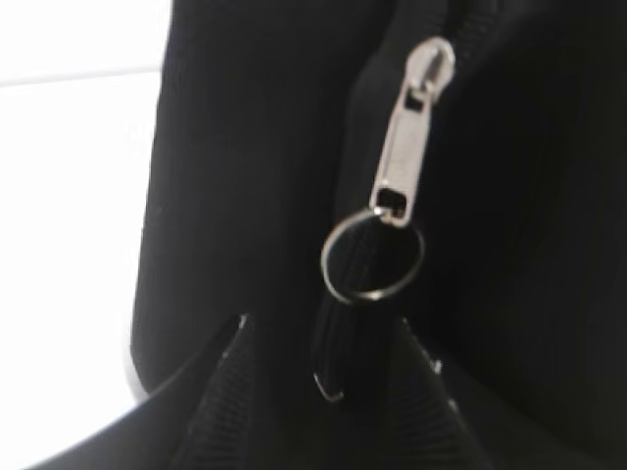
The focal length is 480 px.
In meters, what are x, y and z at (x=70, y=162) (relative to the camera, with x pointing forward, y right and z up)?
(0.329, -0.167, 0.040)

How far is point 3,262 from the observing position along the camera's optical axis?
0.25m

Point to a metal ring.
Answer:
(373, 257)

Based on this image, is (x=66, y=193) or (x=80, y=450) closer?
(x=80, y=450)

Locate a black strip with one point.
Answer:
(332, 343)

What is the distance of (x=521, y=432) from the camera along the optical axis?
0.235ft

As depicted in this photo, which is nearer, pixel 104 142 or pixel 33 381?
pixel 33 381

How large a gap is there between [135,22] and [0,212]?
242 millimetres

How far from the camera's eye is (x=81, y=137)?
1.164 ft

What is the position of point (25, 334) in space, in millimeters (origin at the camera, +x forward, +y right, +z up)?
(215, -128, -50)

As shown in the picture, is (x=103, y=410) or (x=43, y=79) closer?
(x=103, y=410)

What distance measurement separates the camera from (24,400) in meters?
0.19

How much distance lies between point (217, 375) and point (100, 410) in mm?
132

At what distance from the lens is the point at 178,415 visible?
2.91 inches

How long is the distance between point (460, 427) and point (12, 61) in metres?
0.46

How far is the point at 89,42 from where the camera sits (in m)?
0.43

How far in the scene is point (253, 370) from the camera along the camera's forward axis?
112 millimetres

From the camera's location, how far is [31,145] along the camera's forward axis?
33.7 cm

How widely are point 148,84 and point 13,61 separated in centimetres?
10.6
